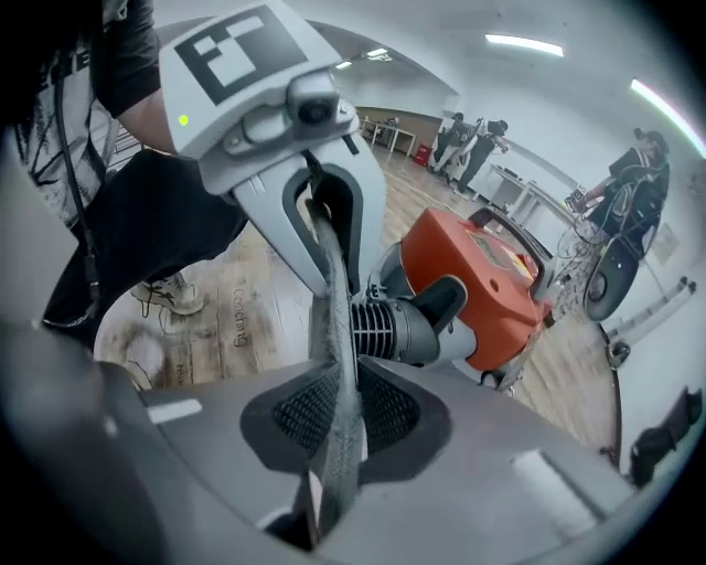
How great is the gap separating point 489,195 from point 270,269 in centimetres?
456.4

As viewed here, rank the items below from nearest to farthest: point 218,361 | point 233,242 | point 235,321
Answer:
point 218,361 < point 235,321 < point 233,242

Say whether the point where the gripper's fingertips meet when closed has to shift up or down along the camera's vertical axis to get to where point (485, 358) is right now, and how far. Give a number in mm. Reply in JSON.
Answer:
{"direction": "down", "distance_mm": 29}

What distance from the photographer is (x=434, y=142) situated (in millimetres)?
3509

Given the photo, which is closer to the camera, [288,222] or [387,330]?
[288,222]

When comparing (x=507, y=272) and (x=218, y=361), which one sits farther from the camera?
(x=218, y=361)

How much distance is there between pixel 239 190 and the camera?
85mm

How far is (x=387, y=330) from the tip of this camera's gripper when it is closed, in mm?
38

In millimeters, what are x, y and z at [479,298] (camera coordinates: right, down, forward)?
(106, 17, 121)

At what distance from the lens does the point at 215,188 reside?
84 millimetres

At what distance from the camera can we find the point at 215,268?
0.542m

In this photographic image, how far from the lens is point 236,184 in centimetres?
8.5

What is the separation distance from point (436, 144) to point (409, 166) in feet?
4.942

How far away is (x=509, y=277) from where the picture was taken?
141 millimetres

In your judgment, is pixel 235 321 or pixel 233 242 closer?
pixel 235 321

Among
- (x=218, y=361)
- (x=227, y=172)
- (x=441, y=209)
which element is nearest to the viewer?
(x=227, y=172)

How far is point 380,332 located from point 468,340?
0.093 metres

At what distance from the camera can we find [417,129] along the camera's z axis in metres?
3.790

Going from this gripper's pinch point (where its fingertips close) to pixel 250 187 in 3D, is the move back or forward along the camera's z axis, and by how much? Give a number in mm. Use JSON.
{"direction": "back", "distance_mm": 20}

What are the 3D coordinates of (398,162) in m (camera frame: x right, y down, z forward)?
(0.960, -2.429, 3.040)

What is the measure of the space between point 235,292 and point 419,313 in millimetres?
592

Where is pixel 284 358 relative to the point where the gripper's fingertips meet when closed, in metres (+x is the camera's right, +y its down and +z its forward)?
(-0.185, 0.169, 0.313)

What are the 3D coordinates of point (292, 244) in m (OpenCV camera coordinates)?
(-0.035, -0.020, 0.093)

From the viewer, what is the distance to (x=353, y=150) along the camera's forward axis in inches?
3.61

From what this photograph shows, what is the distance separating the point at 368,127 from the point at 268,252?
654.0 centimetres

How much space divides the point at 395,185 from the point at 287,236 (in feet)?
6.446

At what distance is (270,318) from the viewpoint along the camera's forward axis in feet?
1.586
